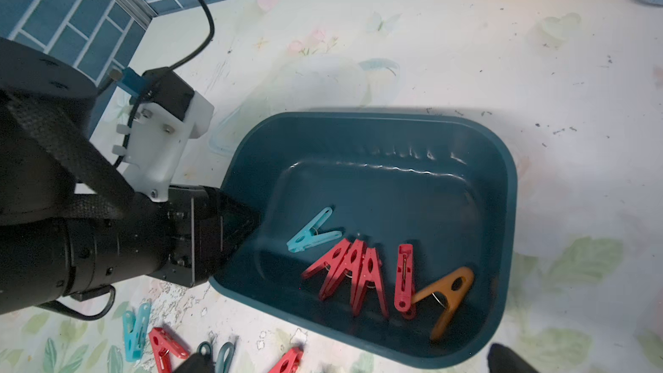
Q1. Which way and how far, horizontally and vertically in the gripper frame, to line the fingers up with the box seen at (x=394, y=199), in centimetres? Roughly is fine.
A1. right by 5 cm, then down by 4 cm

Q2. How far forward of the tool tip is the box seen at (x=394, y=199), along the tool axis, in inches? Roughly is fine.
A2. 7 in

